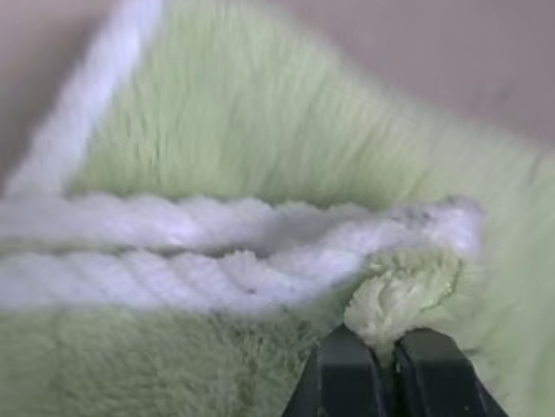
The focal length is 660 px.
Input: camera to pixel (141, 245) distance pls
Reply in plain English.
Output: Pixel (141, 245) sits about 10.7 centimeters away.
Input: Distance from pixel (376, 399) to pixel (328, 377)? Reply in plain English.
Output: Looks like 0.7 centimeters.
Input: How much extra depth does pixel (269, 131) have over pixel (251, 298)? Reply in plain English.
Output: The gap is 2.8 centimeters.
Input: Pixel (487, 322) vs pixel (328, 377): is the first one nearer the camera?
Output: no
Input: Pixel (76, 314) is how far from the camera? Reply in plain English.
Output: Maybe 9.7 centimeters.
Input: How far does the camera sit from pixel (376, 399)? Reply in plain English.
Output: I'd say 7.1 centimeters.
